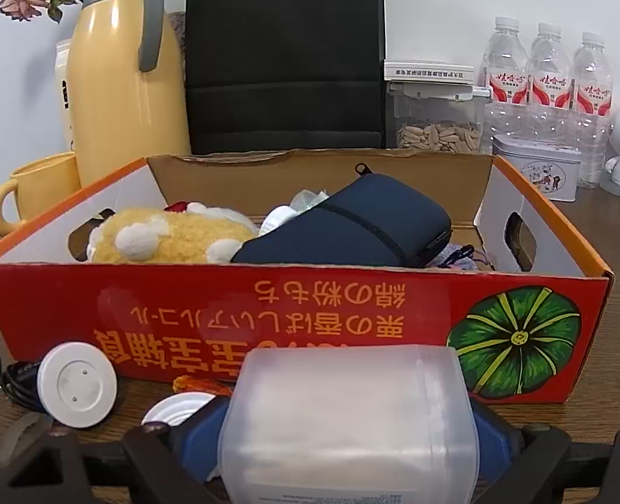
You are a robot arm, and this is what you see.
From the lens, the surface at column 257, row 371 is about 13.3 centimetres away.
Measured from the camera, the surface at column 246, row 271 is 16.6 centimetres away.
The 3D distance between the surface at column 246, row 271 and the surface at column 257, row 371 comes to 4.5 centimetres.
The surface at column 218, row 267 sits 16.7 centimetres from the camera.
